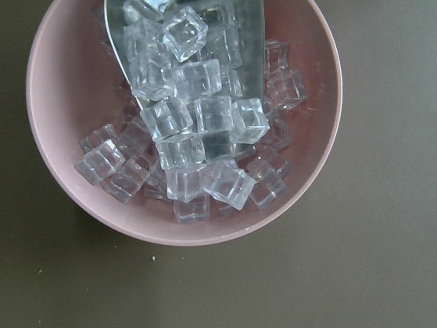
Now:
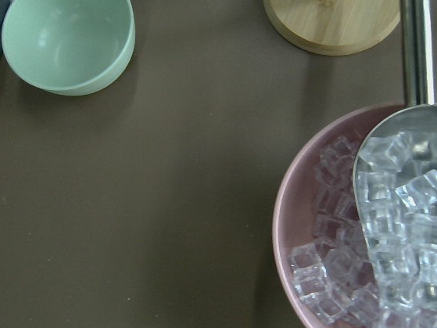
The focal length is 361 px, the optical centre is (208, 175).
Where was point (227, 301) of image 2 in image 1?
[46, 208]
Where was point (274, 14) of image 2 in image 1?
out of view
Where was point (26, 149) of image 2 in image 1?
out of view
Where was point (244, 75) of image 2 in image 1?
out of view
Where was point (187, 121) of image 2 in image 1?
out of view
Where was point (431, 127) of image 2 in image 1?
out of view
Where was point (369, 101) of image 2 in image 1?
out of view
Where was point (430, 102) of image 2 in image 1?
out of view
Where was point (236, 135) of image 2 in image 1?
[30, 25]
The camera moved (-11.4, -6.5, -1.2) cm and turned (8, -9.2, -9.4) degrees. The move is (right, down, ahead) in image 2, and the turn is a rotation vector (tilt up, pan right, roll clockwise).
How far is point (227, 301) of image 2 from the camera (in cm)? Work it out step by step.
Match in image 1: (46, 208)
Lens distortion: small
Corrected for the turn = (46, 208) rotated by (-8, 9.2, 9.4) degrees = (102, 235)
Disparity in x = 102 − 227 = -125 px
Pixels from centre = 102 − 208 = -106 px
Depth = (focal length × move right − pixels from centre × move ahead) ÷ disparity = (361 × (-11.4) − (-106) × (-1.2)) ÷ (-125) = (-4115.4 − 127.2) ÷ (-125) = -4242.6 ÷ (-125) = 33.9 cm
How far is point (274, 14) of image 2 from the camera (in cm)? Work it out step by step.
Match in image 1: out of view, so can't triangulate
Estimated depth ≈ 38.4 cm
